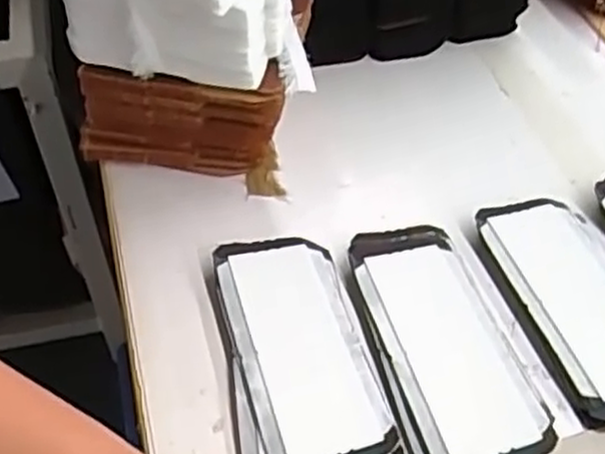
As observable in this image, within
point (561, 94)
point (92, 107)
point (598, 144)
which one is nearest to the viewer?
point (92, 107)

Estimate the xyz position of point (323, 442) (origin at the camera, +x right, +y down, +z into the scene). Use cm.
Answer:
(1.1, 11.5, 40.2)

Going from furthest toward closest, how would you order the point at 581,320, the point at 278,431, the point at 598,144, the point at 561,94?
1. the point at 561,94
2. the point at 598,144
3. the point at 581,320
4. the point at 278,431

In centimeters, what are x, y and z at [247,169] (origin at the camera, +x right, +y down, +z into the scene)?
(-4.0, -4.2, 56.1)

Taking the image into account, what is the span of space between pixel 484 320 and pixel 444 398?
0.066m

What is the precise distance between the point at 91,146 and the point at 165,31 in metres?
0.127

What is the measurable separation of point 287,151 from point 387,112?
3.78 inches

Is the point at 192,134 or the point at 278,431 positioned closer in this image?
the point at 278,431

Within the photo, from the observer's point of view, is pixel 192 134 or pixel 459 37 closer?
pixel 192 134

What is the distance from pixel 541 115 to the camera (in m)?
0.615

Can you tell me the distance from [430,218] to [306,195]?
3.60 inches

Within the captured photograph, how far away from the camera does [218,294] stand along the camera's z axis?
0.472m

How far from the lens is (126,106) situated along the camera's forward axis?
1.665 feet

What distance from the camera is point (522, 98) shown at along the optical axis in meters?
0.627

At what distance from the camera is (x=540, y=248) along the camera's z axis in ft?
1.647

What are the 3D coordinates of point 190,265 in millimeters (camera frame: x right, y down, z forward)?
(-73, 25, 496)

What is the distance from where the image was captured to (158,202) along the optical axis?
1.768ft

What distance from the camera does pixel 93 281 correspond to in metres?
1.158

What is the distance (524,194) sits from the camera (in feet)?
1.757

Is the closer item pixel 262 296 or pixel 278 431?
pixel 278 431

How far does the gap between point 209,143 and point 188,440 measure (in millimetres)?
215

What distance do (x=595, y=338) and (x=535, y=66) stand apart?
299 mm

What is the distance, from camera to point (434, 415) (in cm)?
41.8
